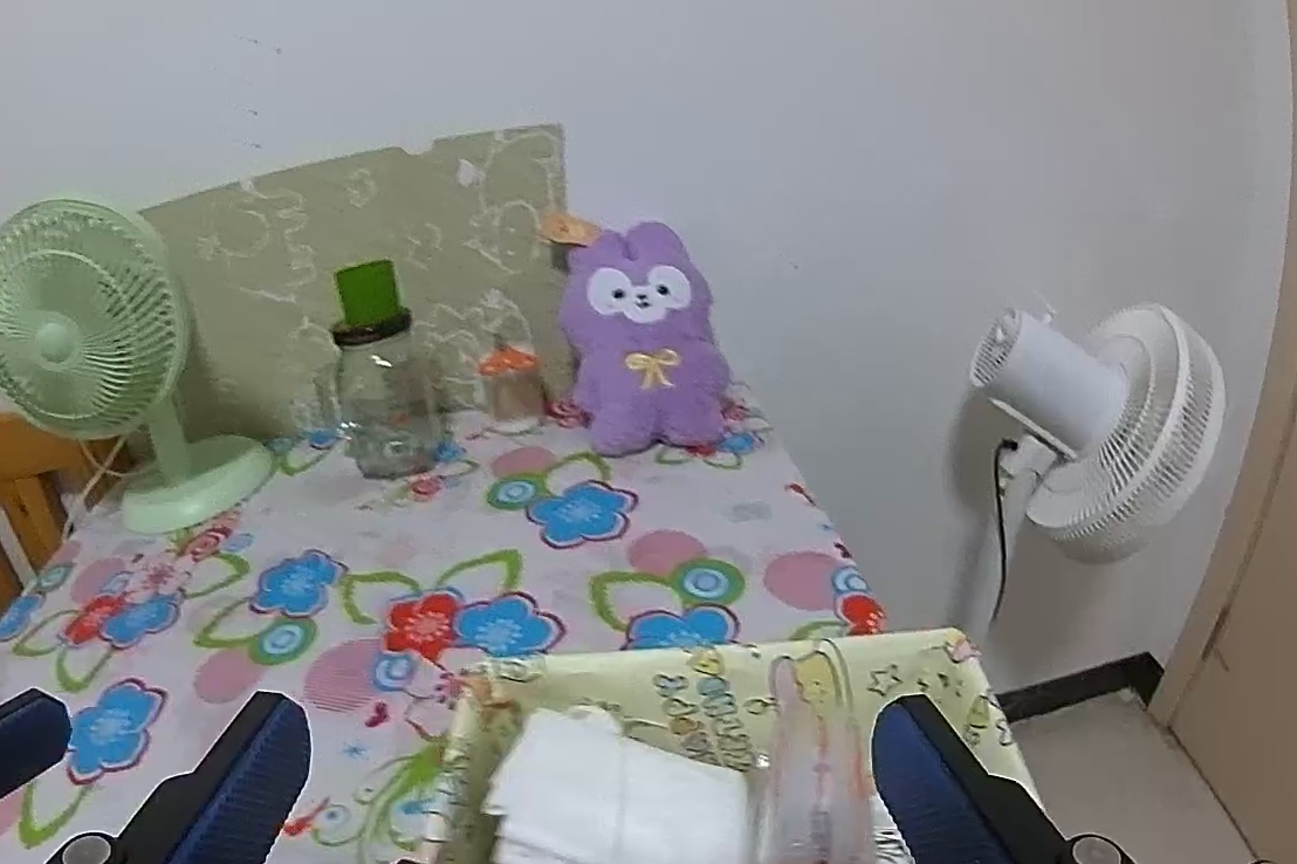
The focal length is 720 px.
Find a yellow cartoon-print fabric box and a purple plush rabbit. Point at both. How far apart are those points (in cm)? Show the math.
Yellow cartoon-print fabric box: at (701, 704), depth ~ 26.6 cm
Purple plush rabbit: at (637, 302), depth ~ 60.7 cm
Difference in the image plane ~ 24.9 cm
Depth difference = 60.7 - 26.6 = 34.1 cm
Straight-line distance = sqrt(difference in the image plane**2 + depth difference**2) = sqrt(24.9**2 + 34.1**2) = 42.2 cm
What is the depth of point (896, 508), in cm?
84.7
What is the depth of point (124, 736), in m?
0.367
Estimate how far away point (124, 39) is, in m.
0.511
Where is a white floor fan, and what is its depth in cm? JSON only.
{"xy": [1124, 409], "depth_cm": 56.1}
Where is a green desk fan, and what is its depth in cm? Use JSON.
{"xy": [77, 297], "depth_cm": 43.5}
